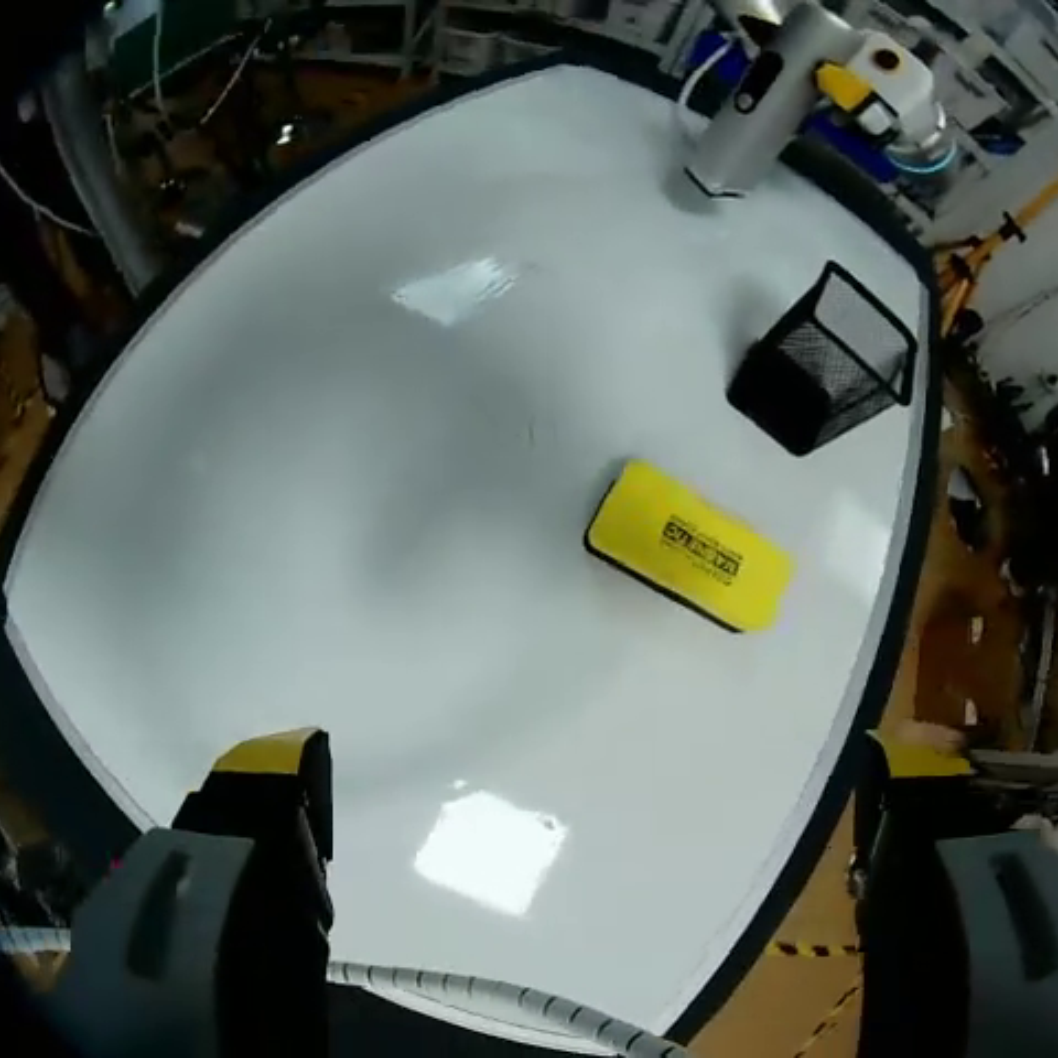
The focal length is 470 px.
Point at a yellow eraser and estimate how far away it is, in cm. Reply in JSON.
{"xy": [657, 530], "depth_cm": 23.1}
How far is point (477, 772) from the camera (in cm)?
20.7
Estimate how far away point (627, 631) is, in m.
0.242
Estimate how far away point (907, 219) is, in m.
1.137
